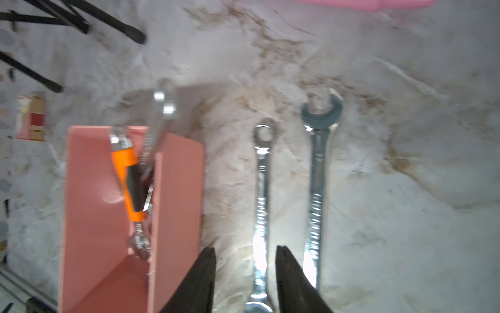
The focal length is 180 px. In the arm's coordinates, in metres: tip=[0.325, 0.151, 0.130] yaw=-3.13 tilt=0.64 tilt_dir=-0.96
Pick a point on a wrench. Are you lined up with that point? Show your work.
Wrench: at (320, 124)
Where the gripper would land if lowered straight down: (286, 207)
Error right in the picture ≈ 0.038 m
Error up in the picture ≈ 0.087 m
Picture right, in the arm's axes = (cos(yaw), sin(yaw)) = (cos(-3.13), sin(-3.13)) = (-1.000, -0.012)
Picture up, in the arm's axes = (-sin(yaw), cos(yaw)) = (0.012, -1.000)
Move = error right · picture right + error up · picture up = 0.038 · (-1.000, -0.012) + 0.087 · (0.012, -1.000) = (-0.037, -0.087) m
New position = tip + move = (0.325, 0.151) + (-0.037, -0.087) = (0.288, 0.064) m
Length of the move = √((-0.037)² + (-0.087)²) = 0.095 m
Lined up (within 0.02 m)? 0.095 ≥ 0.02, so no
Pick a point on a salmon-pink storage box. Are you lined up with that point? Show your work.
Salmon-pink storage box: at (108, 282)
Where the gripper would land if lowered straight down: (286, 207)
Error right in the picture ≈ -0.256 m
Error up in the picture ≈ -0.118 m
Picture right, in the arm's axes = (cos(yaw), sin(yaw)) = (cos(-3.13), sin(-3.13)) = (-1.000, -0.012)
Picture up, in the arm's axes = (-sin(yaw), cos(yaw)) = (0.012, -1.000)
Move = error right · picture right + error up · picture up = -0.256 · (-1.000, -0.012) + (-0.118) · (0.012, -1.000) = (0.255, 0.121) m
New position = tip + move = (0.325, 0.151) + (0.255, 0.121) = (0.580, 0.272) m
Length of the move = √(0.255² + 0.121²) = 0.282 m
Lined up (within 0.02 m)? 0.282 ≥ 0.02, so no
